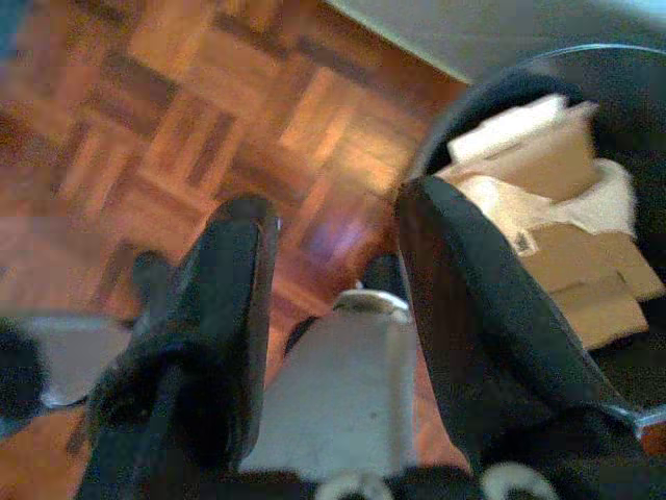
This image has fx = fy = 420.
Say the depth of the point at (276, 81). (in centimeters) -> 63.4 cm
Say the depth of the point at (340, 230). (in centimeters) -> 65.4 cm
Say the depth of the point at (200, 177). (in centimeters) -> 65.4 cm
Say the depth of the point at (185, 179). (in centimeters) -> 65.6 cm
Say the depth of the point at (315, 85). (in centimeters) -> 63.1 cm
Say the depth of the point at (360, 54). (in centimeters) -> 62.1 cm
